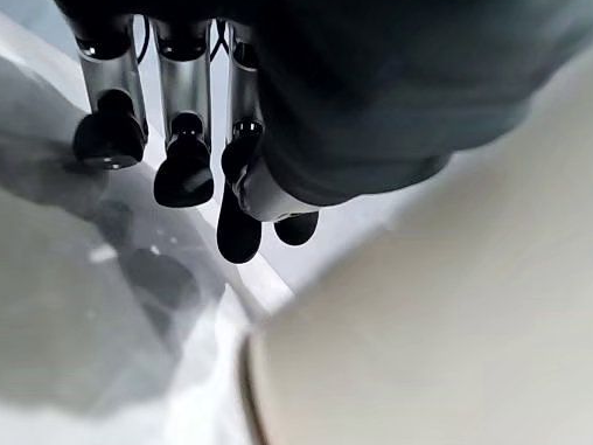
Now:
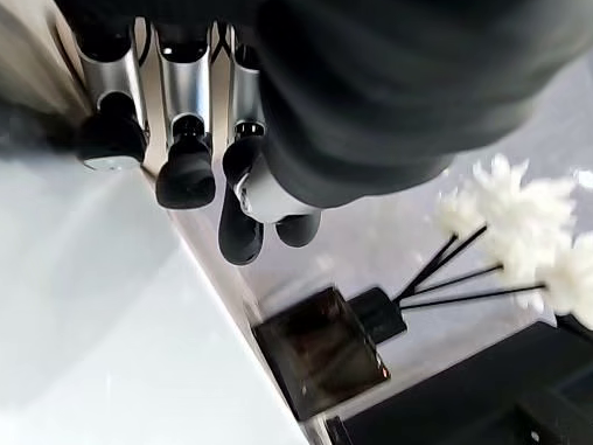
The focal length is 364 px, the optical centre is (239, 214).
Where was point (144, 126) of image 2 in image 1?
on the gripper
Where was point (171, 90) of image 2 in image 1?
moved
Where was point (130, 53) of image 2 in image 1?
on the gripper
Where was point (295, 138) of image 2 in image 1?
on the gripper
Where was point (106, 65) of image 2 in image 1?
on the gripper
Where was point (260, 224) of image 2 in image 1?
on the gripper
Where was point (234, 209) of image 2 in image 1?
on the gripper
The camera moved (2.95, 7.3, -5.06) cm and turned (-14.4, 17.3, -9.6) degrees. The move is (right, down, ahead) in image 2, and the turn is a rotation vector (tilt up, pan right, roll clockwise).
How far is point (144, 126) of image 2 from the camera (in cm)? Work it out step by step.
In image 1: it moves with the camera, so can't triangulate
Depth by eye ≈ 12.0 cm
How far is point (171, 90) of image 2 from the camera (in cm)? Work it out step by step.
In image 1: it moved, so can't triangulate
Depth by eye ≈ 12.6 cm
